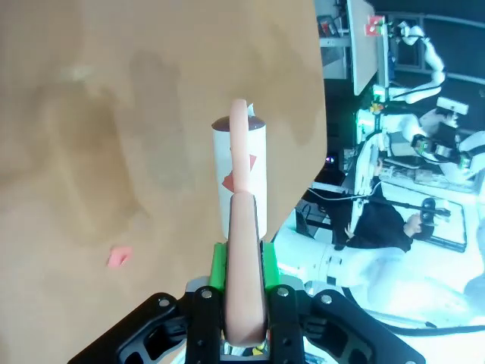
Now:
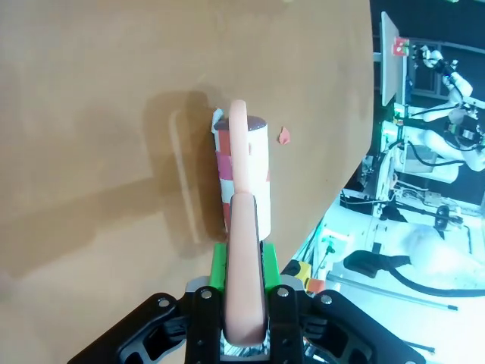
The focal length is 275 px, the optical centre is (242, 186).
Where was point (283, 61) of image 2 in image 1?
[82, 172]
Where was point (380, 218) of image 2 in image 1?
[336, 248]
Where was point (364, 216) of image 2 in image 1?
[318, 244]
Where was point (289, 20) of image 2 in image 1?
[84, 106]
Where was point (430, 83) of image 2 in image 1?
[414, 58]
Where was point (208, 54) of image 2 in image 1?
out of view
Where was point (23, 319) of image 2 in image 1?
out of view
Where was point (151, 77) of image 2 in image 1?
out of view
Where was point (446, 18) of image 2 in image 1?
out of view
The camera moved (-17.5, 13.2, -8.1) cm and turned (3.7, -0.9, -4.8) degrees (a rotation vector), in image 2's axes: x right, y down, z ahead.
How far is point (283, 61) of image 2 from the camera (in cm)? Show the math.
Match in image 1: (82, 172)
Lens distortion: too large to triangulate
Estimated depth ≈ 28.6 cm
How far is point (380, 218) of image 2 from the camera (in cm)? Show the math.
Match in image 1: (336, 248)
Lens distortion: too large to triangulate
Estimated depth ≈ 75.5 cm
